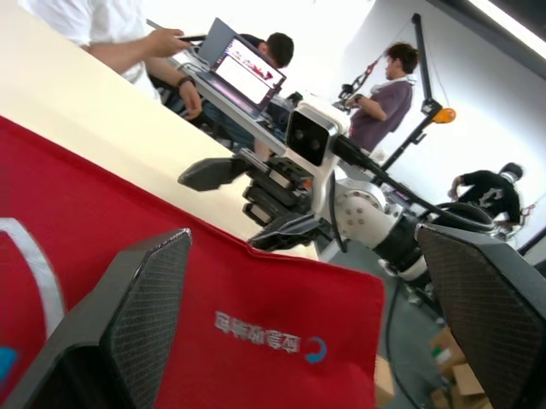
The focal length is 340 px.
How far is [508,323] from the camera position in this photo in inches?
2.50

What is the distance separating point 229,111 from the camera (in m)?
1.283

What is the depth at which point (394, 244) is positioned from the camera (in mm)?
348

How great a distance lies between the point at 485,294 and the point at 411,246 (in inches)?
11.64

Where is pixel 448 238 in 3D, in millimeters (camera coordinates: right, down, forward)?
(45, 8, 87)

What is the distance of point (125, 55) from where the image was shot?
859 mm

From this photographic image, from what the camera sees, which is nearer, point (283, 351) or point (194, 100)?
point (283, 351)

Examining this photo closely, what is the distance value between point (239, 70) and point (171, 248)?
1473 millimetres

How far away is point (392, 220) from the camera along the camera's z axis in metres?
0.343

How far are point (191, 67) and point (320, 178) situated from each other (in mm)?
1152

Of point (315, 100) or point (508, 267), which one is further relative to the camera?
point (315, 100)

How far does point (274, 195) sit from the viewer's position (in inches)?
11.30

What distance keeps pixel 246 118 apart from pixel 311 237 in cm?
105.6

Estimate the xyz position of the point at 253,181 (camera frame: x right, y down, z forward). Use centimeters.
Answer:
(-1.9, -2.1, 29.7)

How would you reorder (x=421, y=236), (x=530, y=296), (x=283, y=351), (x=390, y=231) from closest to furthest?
1. (x=530, y=296)
2. (x=421, y=236)
3. (x=283, y=351)
4. (x=390, y=231)

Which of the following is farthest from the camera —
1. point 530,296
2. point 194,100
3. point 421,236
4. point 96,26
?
point 194,100

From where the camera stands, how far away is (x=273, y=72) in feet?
4.651

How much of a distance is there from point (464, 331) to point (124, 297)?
0.251 feet

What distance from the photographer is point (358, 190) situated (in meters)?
0.342

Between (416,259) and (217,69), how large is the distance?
4.301 feet

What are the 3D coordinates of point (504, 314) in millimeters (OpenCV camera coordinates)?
(45, 21, 64)

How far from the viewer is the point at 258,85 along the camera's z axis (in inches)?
56.48

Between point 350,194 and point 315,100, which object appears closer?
point 315,100
